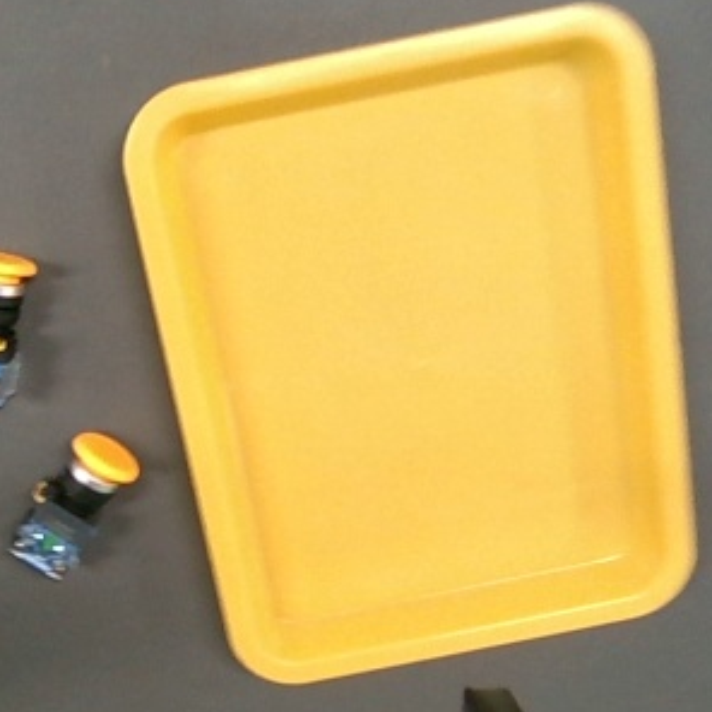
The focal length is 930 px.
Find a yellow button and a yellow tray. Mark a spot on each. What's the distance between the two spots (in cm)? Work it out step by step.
Yellow button: pixel (107, 460), depth ≈ 50.3 cm
Yellow tray: pixel (405, 239), depth ≈ 50.3 cm
Offset in the image plane ≈ 20.0 cm
Depth offset = 50.3 - 50.3 = 0.0 cm
Distance = sqrt(offset in the image plane^2 + depth offset^2) = sqrt(20.0^2 + 0.0^2) = 20.0 cm
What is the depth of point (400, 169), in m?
0.494
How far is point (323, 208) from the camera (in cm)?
49.8
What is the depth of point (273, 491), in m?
0.536
